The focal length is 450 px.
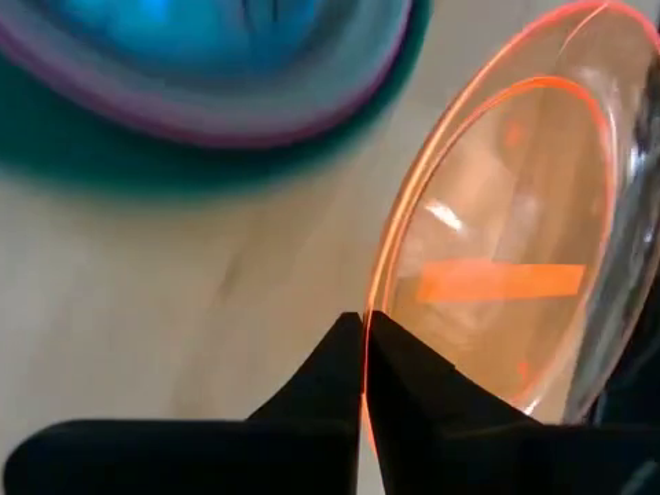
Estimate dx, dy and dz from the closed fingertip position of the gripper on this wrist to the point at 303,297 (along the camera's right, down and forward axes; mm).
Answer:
(-20, 5, 110)

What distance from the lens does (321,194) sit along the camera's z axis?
0.227 meters

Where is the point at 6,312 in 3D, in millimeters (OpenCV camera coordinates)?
(-121, 24, 161)

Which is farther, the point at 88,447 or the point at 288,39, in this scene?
the point at 288,39

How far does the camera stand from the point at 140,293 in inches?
7.25

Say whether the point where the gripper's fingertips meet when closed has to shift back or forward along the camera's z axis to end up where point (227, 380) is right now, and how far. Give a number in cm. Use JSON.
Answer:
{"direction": "forward", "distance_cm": 9.0}

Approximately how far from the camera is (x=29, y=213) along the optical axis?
0.167 meters

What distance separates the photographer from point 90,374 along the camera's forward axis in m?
0.173

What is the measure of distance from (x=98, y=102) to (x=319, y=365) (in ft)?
0.455

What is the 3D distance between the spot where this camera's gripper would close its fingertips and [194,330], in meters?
0.108

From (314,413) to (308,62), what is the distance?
16.9cm

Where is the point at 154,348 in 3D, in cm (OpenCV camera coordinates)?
(-7.4, 4.3, 18.5)

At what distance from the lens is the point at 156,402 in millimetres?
185

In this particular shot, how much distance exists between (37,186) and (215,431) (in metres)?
0.173

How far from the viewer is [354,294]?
23.2 cm

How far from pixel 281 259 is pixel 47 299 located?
0.099 metres

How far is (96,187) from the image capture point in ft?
0.575

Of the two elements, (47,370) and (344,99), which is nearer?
(47,370)

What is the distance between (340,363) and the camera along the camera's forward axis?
75mm

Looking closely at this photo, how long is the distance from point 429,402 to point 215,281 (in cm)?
15.1

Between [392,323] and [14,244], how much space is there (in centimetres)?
15.0

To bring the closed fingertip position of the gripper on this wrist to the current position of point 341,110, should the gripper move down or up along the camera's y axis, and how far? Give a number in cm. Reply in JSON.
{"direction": "up", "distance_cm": 8.2}

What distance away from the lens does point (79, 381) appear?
0.171m

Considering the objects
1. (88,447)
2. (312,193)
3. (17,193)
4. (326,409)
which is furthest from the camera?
(312,193)

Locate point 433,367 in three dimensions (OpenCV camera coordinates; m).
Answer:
(0.017, 0.020, 0.075)

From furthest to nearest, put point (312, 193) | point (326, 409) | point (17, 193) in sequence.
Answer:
point (312, 193) → point (17, 193) → point (326, 409)

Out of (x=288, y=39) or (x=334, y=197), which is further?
(x=334, y=197)
